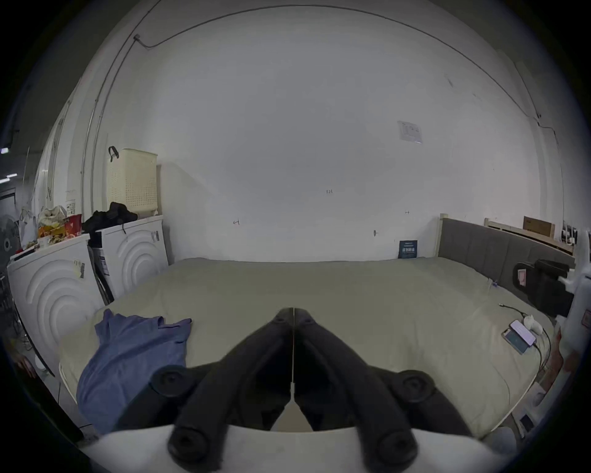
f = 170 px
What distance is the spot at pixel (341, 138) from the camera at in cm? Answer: 103.7 cm
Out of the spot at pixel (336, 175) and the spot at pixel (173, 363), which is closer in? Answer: The spot at pixel (173, 363)
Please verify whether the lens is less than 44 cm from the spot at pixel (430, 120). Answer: Nope
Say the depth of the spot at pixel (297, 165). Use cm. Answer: 108.8 cm
